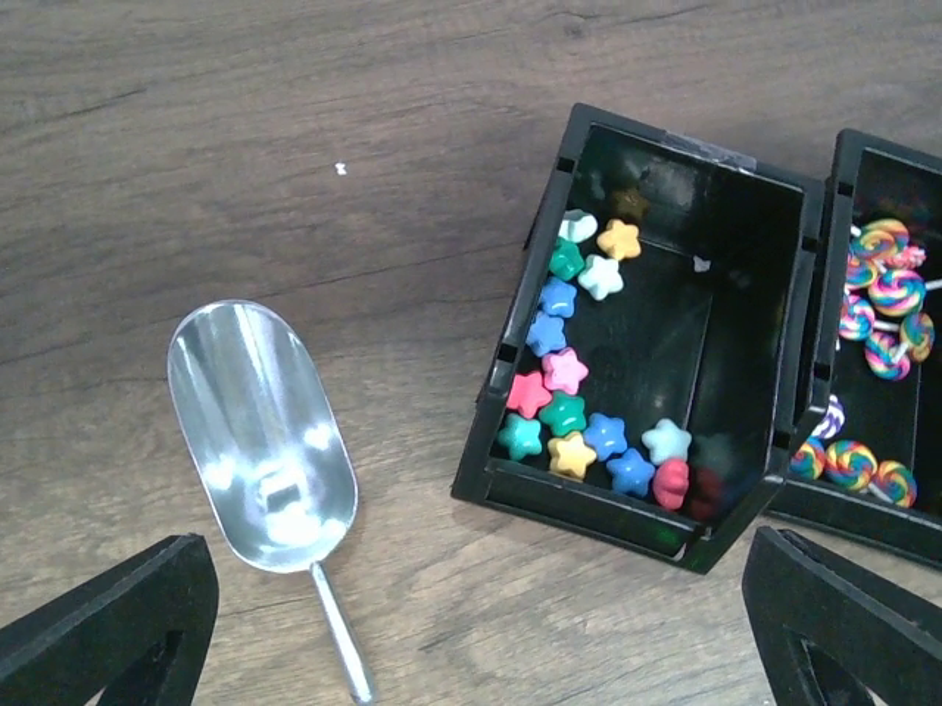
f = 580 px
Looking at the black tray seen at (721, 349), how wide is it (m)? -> 0.133 metres
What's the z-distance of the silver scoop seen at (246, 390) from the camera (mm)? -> 240 millimetres
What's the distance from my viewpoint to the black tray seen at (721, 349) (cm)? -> 29.6 centimetres
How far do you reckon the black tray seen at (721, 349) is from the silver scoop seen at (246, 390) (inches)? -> 9.0 inches
